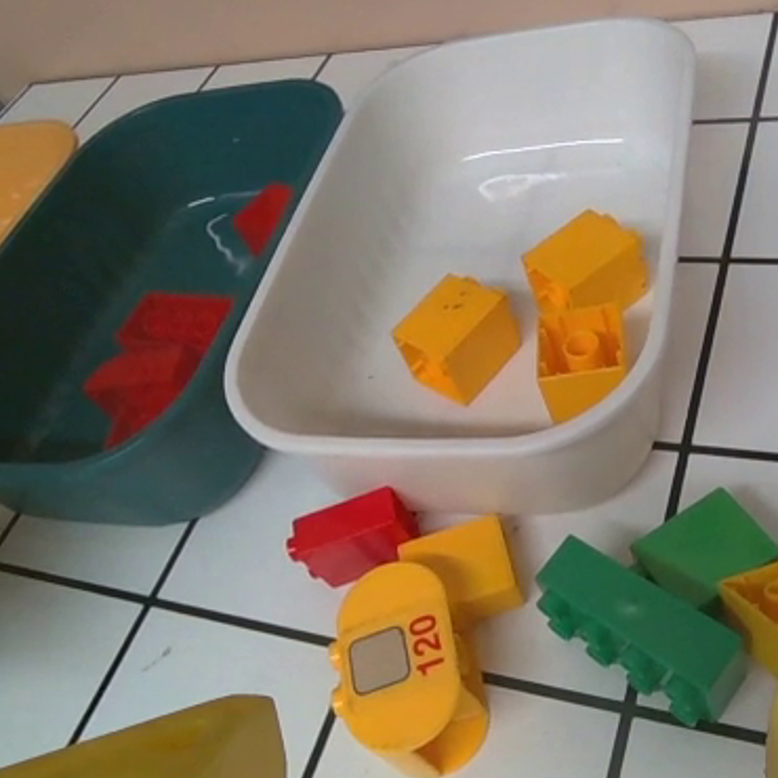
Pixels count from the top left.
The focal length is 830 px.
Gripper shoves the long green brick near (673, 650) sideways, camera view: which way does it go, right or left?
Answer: Right.
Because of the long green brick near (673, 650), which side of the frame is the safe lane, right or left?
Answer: Left.
